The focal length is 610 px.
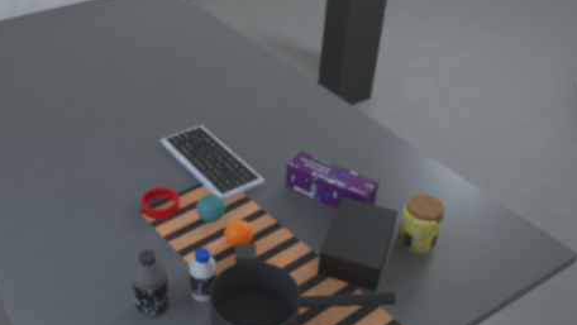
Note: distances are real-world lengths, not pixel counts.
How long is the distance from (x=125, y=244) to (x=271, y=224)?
0.337 m

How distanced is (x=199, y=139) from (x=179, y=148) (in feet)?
0.229

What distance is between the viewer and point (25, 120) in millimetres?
1705

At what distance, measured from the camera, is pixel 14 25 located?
220.7 cm

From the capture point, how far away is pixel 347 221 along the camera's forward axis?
134.8 cm

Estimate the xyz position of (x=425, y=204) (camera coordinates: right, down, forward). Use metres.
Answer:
(0.291, 0.090, 1.349)

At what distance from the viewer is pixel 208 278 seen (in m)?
1.187

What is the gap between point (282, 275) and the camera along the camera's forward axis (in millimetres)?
1185

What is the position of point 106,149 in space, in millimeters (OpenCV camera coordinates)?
(-492, -34, 1616)

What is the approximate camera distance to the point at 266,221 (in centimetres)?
142.7

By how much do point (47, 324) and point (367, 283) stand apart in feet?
2.125

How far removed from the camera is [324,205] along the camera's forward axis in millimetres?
1490

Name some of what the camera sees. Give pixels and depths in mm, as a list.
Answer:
- box [328,181]: 1451 mm
- pot [265,307]: 1217 mm
- ball [210,208]: 1370 mm

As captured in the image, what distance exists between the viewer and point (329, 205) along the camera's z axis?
4.877 feet

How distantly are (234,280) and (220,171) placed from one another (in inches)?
15.94

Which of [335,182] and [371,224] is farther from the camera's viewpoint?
[335,182]
